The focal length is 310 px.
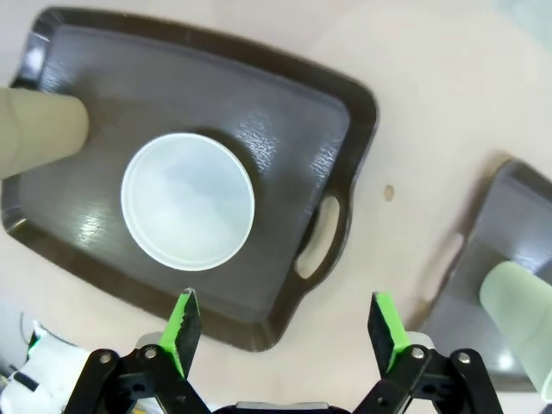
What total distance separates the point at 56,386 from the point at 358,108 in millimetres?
617

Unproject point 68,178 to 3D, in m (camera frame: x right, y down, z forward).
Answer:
(-0.236, -0.044, 0.320)

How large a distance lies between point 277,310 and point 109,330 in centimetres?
25.0

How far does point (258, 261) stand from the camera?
0.310m

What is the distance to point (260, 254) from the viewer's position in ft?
1.007

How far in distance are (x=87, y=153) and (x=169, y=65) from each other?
137 mm

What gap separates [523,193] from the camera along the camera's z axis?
24.5 cm

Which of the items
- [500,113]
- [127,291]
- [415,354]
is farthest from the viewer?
[127,291]

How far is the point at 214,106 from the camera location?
10.73 inches

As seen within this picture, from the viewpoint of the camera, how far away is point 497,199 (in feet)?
0.830

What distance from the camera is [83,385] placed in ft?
0.242

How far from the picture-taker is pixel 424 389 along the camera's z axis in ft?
0.282

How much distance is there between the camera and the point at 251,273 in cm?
31.6

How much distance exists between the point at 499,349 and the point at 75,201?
1.819ft

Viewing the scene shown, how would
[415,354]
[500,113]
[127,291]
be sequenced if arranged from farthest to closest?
1. [127,291]
2. [500,113]
3. [415,354]

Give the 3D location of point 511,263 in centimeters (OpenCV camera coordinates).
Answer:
(25.8, 5.1, 26.0)

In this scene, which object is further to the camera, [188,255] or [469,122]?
[188,255]

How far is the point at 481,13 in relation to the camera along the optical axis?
0.669 feet

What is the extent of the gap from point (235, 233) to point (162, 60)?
0.183 meters

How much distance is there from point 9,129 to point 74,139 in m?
0.106

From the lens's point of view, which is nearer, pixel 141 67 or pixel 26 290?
pixel 141 67

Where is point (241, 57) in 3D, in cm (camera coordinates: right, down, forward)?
(-2.4, -14.1, 25.5)

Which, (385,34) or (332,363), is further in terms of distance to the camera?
(332,363)
